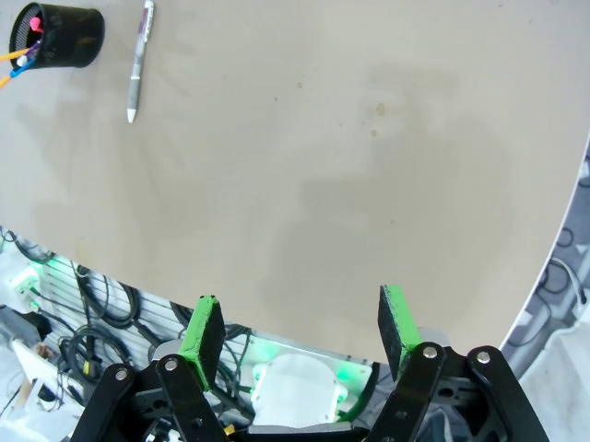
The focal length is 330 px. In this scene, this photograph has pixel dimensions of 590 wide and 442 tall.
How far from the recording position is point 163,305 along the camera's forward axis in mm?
634

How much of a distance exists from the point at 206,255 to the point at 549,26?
459mm

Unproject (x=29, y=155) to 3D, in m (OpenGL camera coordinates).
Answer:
(-0.425, 0.117, -0.401)

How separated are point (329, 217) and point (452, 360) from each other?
0.248 metres

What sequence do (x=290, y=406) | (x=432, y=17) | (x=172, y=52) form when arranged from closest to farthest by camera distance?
(x=432, y=17) → (x=172, y=52) → (x=290, y=406)

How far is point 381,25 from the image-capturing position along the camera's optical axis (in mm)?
258

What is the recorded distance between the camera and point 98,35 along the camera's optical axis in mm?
302

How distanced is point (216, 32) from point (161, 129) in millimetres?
122

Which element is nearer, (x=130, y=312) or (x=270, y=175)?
(x=270, y=175)

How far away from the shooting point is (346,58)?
277 mm

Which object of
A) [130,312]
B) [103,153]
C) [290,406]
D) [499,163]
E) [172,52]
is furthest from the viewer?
[130,312]

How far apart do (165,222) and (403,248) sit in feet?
0.899

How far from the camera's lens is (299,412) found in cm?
49.0

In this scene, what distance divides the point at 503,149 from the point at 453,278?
0.481ft

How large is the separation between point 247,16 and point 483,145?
0.852 feet

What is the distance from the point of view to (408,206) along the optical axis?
12.42 inches

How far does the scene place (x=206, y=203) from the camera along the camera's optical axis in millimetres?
361

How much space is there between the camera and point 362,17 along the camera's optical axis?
0.258 metres

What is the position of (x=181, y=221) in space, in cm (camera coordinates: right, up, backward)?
(-13.5, 0.9, -37.7)

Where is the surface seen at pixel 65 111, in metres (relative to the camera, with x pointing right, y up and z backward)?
(-0.312, 0.159, -0.358)

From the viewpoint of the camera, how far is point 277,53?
287 mm

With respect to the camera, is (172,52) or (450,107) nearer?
(450,107)
